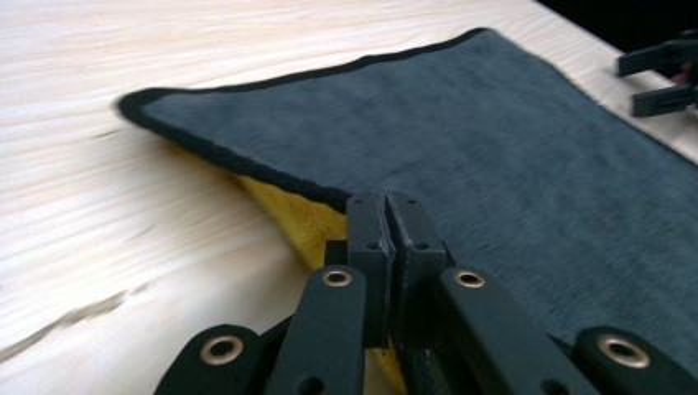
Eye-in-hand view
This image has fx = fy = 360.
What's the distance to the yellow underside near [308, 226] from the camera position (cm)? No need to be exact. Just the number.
15

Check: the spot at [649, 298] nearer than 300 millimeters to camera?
Yes

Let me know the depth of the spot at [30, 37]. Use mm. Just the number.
195

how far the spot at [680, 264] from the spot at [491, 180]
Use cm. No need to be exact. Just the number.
13

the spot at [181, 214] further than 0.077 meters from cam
Yes

